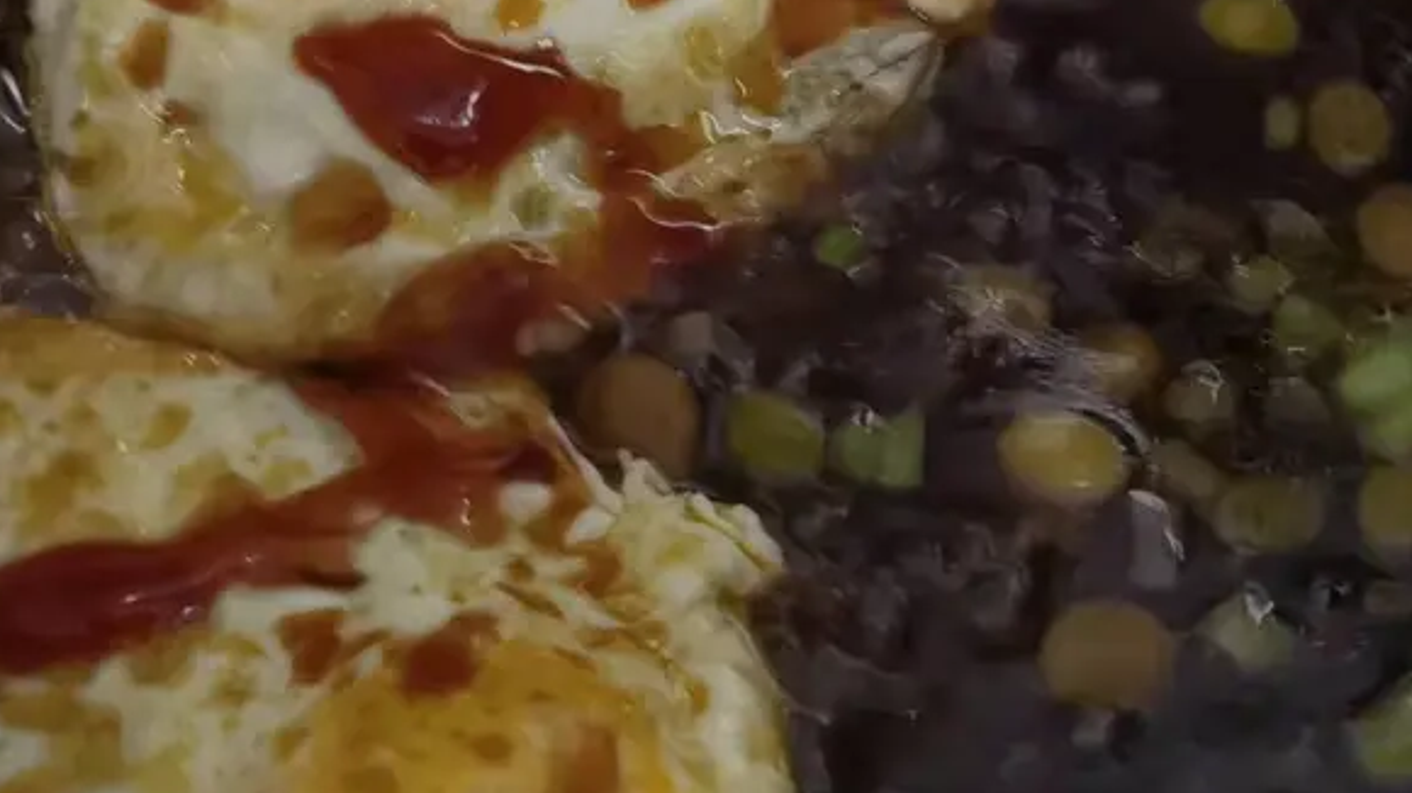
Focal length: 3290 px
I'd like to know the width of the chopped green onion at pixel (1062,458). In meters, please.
That'd be about 0.010 m.
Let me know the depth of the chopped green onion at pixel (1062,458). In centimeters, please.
Around 35.7 cm.
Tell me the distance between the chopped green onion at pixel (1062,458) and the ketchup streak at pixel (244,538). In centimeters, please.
I get 9.0 cm.
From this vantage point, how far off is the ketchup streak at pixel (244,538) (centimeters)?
Maybe 32.9 cm.
